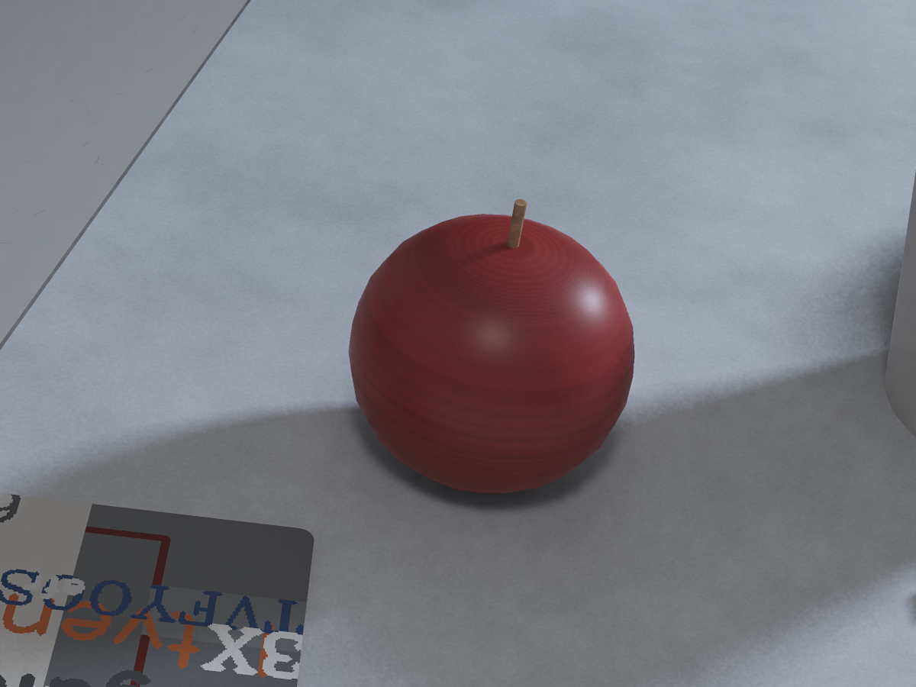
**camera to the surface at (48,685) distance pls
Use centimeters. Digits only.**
33.2

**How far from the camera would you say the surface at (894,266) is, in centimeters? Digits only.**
49.2

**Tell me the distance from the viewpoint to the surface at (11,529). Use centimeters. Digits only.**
36.2

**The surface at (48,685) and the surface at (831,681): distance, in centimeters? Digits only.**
15.2

